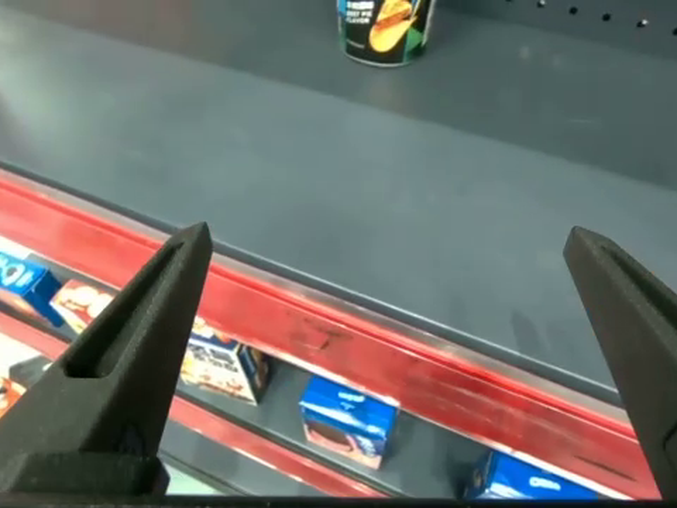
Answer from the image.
The distance from the camera to the can at column 387, row 28 is 13 in.
The spot at pixel column 337, row 133 appears at a camera distance of 12 in.
The distance between the lens and the spot at pixel column 670, row 249 is 10 in.
In camera coordinates, the spot at pixel column 504, row 432 has a depth of 9 in.
The estimated depth of the spot at pixel column 274, row 216 from the camera is 10 in.
From the viewpoint of this photo, the spot at pixel column 398, row 52 is 14 in away.
